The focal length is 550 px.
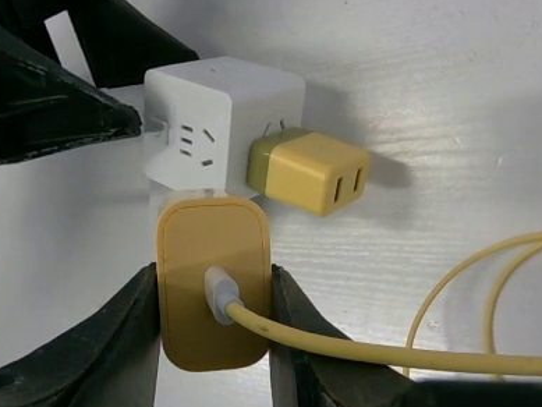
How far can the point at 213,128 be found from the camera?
0.812 feet

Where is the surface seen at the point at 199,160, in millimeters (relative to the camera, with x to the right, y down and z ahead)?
(-34, -20, 259)

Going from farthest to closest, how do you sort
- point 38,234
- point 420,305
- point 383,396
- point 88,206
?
point 38,234 → point 88,206 → point 420,305 → point 383,396

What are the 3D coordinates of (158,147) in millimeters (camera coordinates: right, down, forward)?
(-57, -28, 274)

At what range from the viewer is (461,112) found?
0.884 feet

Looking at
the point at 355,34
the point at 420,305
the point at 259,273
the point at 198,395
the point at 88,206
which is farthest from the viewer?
the point at 88,206

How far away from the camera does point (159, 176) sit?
0.281 meters

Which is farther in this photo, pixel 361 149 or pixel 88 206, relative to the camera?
pixel 88 206

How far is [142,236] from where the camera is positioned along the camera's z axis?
377 mm

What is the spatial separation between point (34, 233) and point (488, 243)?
349mm

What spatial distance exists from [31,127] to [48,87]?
26mm

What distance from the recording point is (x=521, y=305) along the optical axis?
253 mm

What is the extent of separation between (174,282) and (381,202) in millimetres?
177

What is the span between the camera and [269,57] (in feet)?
1.073

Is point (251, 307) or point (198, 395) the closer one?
point (251, 307)

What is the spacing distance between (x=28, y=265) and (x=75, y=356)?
0.400 m

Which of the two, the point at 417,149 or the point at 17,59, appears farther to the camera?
the point at 417,149

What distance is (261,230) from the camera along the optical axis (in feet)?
0.446

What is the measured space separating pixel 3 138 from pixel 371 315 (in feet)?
0.683

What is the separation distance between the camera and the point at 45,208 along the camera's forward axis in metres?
0.435

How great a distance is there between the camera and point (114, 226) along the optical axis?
1.287ft

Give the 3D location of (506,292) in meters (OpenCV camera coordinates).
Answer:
(0.107, 0.041, 0.256)

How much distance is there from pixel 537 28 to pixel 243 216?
7.57 inches
